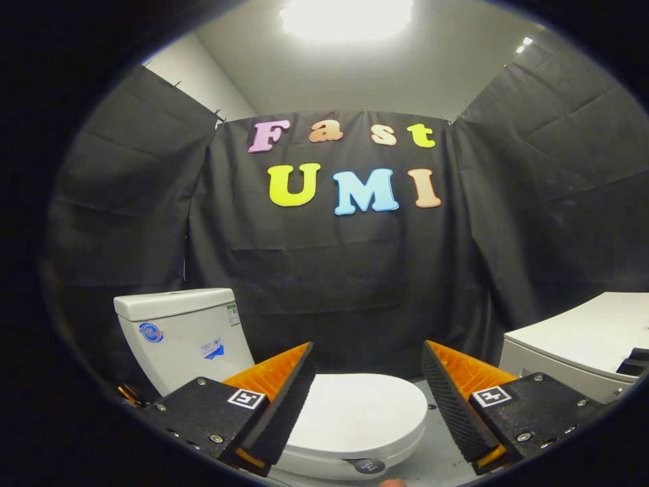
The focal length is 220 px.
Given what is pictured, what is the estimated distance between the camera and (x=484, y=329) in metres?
0.895

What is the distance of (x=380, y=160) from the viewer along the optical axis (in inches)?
54.20

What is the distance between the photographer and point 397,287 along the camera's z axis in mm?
1135

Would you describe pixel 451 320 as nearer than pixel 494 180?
No

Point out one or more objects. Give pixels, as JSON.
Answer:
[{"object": "white box-like appliance", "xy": [587, 338]}]

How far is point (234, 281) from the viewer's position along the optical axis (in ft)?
3.830

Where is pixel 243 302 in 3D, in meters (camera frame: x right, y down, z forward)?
(-0.464, 0.362, 1.141)

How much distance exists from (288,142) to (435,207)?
1.167 metres

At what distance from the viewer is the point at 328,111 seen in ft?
5.234

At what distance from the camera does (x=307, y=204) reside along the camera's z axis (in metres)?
1.303

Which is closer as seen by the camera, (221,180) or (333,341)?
(333,341)

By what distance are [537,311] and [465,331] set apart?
1.785ft

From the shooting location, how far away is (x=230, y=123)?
57.49 inches

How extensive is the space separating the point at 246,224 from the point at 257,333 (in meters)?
0.702

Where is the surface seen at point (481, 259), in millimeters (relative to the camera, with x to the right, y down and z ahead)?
(826, 92, 961)

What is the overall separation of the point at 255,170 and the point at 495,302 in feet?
5.571

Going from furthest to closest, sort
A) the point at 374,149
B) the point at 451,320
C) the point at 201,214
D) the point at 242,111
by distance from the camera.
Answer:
the point at 242,111 → the point at 374,149 → the point at 201,214 → the point at 451,320

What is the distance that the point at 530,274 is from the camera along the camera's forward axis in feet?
2.069
